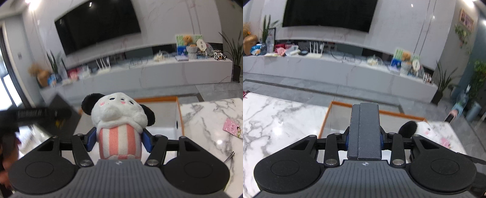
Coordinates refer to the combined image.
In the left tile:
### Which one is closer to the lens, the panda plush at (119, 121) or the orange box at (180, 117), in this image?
the panda plush

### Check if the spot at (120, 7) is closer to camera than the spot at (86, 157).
No.

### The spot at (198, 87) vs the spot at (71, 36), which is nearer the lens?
The spot at (198, 87), it seems.

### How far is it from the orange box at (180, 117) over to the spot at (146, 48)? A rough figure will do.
About 141 cm, straight-line.

